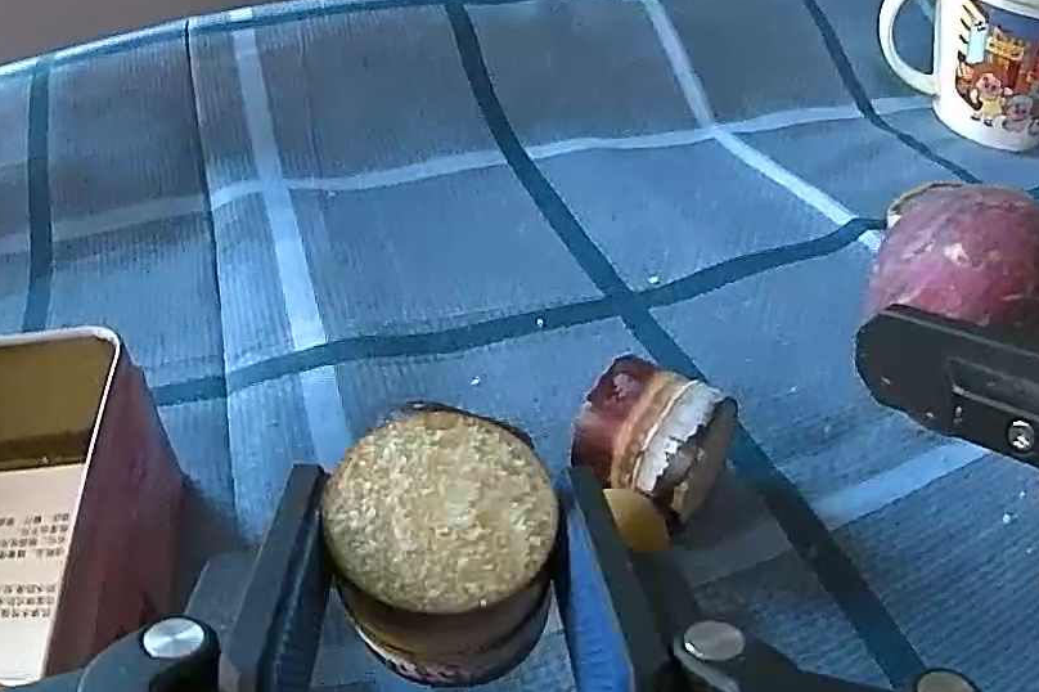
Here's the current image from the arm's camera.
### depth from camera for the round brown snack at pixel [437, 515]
Close to 0.106 metres.

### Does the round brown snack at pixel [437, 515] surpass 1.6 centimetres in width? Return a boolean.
true

